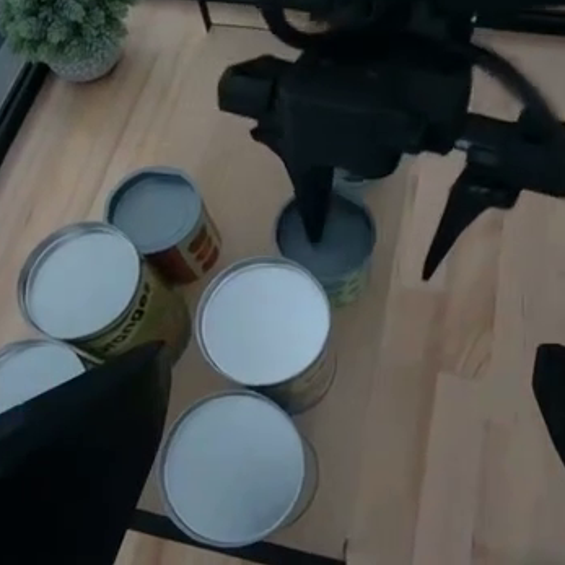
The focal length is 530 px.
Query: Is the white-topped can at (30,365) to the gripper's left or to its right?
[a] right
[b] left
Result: b
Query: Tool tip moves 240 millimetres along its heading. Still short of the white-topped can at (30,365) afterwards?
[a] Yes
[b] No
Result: b
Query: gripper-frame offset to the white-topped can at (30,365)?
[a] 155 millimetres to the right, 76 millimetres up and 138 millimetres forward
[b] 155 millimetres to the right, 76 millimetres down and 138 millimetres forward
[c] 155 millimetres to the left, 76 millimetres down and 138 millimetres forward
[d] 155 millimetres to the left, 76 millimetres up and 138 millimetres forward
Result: c
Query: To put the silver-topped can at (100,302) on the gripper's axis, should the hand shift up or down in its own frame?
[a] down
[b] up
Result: a
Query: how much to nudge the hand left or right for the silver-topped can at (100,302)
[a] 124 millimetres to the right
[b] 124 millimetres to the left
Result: b
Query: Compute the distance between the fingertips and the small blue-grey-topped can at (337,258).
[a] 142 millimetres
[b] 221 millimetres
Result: b
